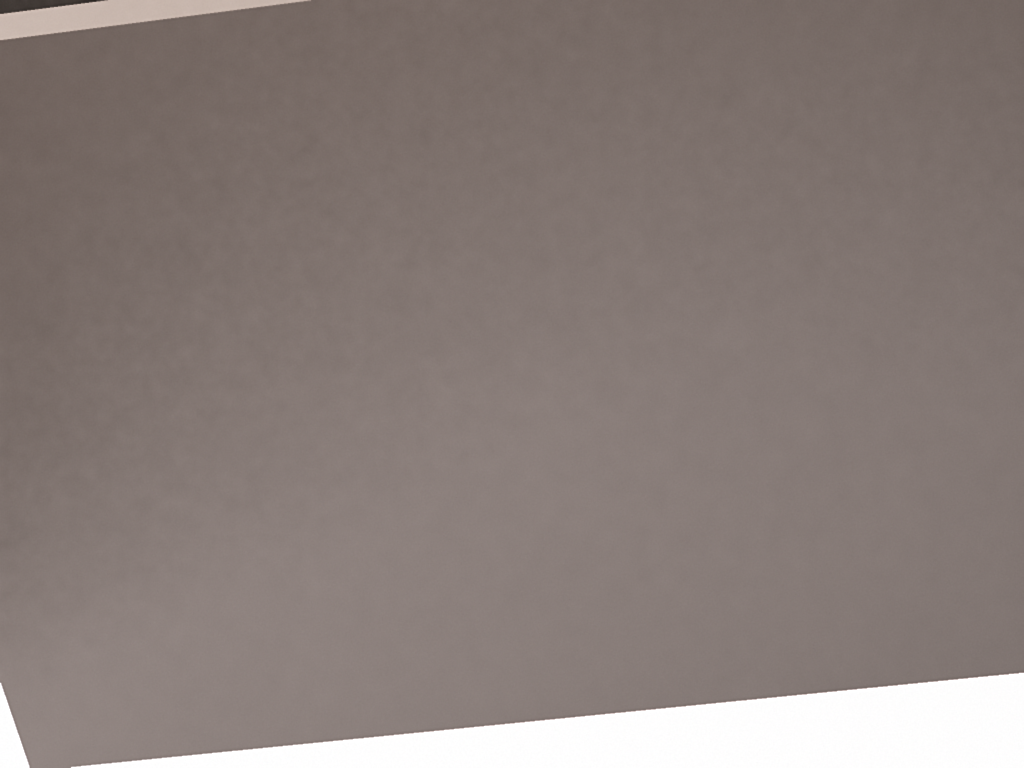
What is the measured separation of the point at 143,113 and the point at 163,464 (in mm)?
54

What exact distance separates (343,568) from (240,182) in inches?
2.51

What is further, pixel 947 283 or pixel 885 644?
pixel 885 644

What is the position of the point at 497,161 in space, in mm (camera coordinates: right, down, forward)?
(-2, -29, 269)

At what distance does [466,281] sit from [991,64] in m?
0.07

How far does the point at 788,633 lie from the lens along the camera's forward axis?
1.015 ft

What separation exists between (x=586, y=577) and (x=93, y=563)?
73mm

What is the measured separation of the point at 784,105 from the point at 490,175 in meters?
0.04

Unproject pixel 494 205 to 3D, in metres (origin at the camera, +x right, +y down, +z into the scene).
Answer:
(-0.002, -0.024, 0.273)

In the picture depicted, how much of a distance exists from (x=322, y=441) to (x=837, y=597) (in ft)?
0.26

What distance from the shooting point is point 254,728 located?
1.050 ft

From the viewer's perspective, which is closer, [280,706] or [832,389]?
[832,389]

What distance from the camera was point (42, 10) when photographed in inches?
10.58

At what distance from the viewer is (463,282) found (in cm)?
27.9

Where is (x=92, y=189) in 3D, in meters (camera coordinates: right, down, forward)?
(-0.055, -0.026, 0.272)

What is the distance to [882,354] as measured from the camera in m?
0.28

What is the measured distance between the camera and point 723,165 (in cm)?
26.9

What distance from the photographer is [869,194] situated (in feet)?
0.89

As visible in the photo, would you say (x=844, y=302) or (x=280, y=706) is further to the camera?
(x=280, y=706)

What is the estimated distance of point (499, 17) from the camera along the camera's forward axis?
10.20 inches

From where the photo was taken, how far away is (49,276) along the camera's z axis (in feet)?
0.92
